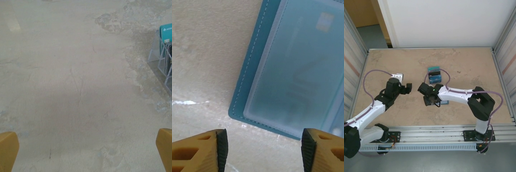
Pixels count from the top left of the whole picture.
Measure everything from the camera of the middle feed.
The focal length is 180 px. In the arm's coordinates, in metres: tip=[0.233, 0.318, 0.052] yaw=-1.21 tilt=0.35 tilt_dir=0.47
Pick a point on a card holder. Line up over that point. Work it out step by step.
Card holder: at (252, 71)
Where the gripper would land: (266, 115)
Error right in the image: about -0.010 m
Error up in the image: about 0.032 m
Image right, in the arm's axes = (cos(yaw), sin(yaw)) = (cos(-1.21), sin(-1.21)) = (0.353, -0.936)
Image up, in the arm's axes = (-sin(yaw), cos(yaw)) = (0.936, 0.353)
Move = error right * image right + error up * image up = -0.010 * (0.353, -0.936) + 0.032 * (0.936, 0.353) = (0.026, 0.021) m
Goal = tip + move = (0.233, 0.318) + (0.026, 0.021) = (0.259, 0.339) m
Length of the move = sqrt(0.026^2 + 0.021^2) = 0.033 m
Lined up before the move (within 0.02 m)? 0.033 >= 0.02, so no
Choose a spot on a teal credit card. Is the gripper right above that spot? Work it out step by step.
Teal credit card: at (309, 61)
Where the gripper would land: (266, 115)
Error right in the image: about 0.028 m
Error up in the image: about 0.038 m
Image right, in the arm's axes = (cos(yaw), sin(yaw)) = (cos(-1.21), sin(-1.21)) = (0.353, -0.936)
Image up, in the arm's axes = (-sin(yaw), cos(yaw)) = (0.936, 0.353)
Move = error right * image right + error up * image up = 0.028 * (0.353, -0.936) + 0.038 * (0.936, 0.353) = (0.045, -0.013) m
Goal = tip + move = (0.233, 0.318) + (0.045, -0.013) = (0.278, 0.305) m
Length of the move = sqrt(0.045^2 + (-0.013)^2) = 0.047 m
Lined up (within 0.02 m)? 0.047 >= 0.02, so no
